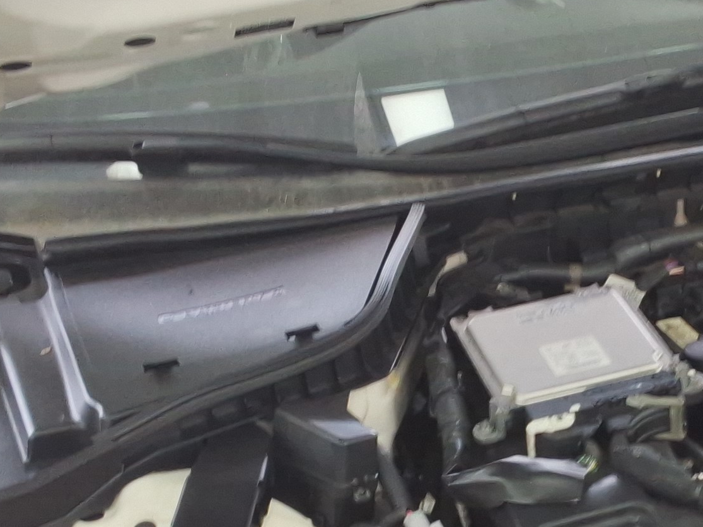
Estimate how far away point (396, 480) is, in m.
1.44
